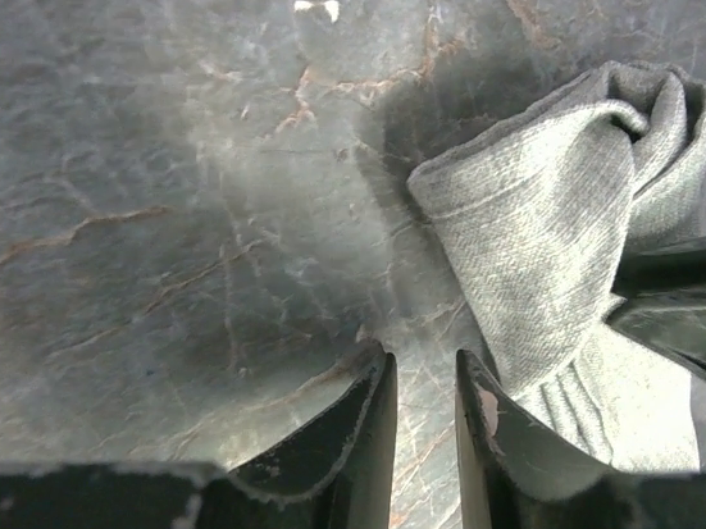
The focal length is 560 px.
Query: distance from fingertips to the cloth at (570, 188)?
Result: approximately 6 centimetres
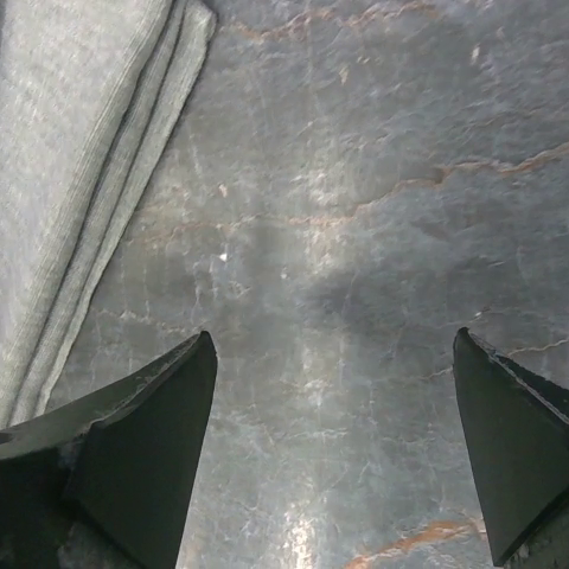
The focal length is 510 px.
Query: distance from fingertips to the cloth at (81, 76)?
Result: approximately 14 centimetres
